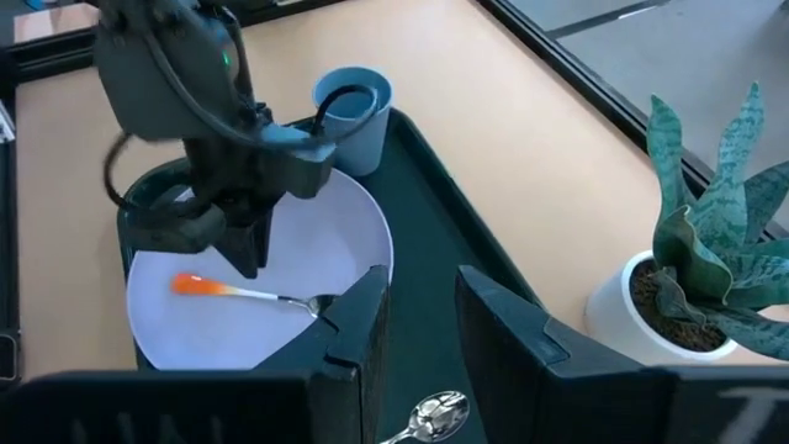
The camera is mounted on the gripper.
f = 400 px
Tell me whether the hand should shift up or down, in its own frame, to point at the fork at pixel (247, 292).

down

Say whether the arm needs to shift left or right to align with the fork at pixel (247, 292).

left

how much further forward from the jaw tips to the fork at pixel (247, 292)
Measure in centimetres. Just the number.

25.5

